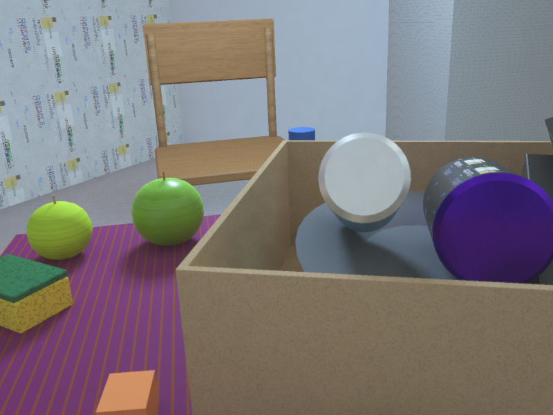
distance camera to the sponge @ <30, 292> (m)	0.443
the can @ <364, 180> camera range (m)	0.304
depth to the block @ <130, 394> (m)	0.327
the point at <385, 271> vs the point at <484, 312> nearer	point at <484, 312>
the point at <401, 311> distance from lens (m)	0.256
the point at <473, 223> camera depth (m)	0.323
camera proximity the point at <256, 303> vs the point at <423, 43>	point at <256, 303>
